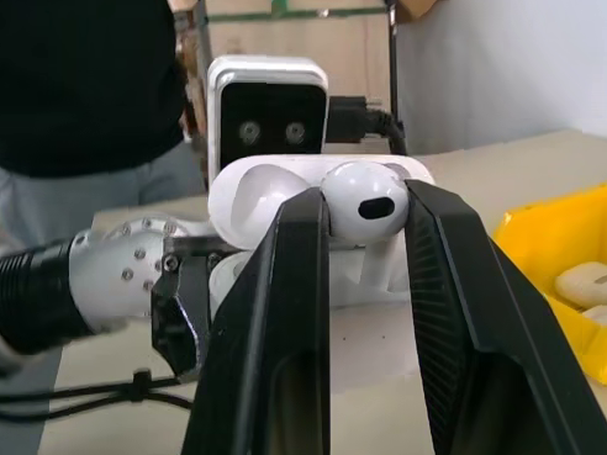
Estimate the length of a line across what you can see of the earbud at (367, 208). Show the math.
True size: about 1.7 cm
Edges: (357, 161), (375, 240)
Apparent size = sqrt((375 - 357)^2 + (240 - 161)^2) = 81 px
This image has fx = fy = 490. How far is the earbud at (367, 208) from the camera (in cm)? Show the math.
Depth = focal length * true size / apparent size = 490 * 1.7 / 81 = 10.3 cm
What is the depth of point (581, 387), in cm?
5.7
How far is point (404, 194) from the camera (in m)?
0.096
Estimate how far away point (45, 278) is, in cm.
24.4
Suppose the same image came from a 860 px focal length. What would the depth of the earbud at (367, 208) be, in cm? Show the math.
Depth = focal length * true size / apparent size = 860 * 1.7 / 81 = 18.0 cm
